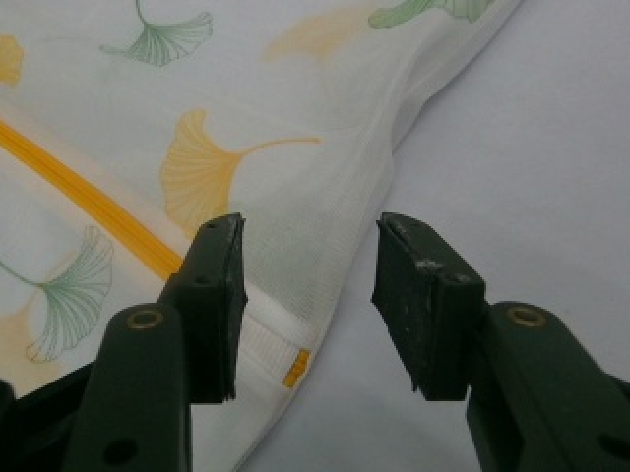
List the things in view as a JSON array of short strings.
["white mesh fabric with leaf prints", "yellow zipper", "pale plain surface", "black gripper jaws"]
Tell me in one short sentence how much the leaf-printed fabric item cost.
I can't tell its price from the photo.
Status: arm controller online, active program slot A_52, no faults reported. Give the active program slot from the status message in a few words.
Slot A_52
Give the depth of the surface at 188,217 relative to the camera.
Approx. 16.7 cm.
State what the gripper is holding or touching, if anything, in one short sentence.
The gripper's jaws are open and don't appear to be holding anything.
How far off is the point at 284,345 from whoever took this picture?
Approx. 14.4 cm.
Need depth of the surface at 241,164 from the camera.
Approx. 17.2 cm.
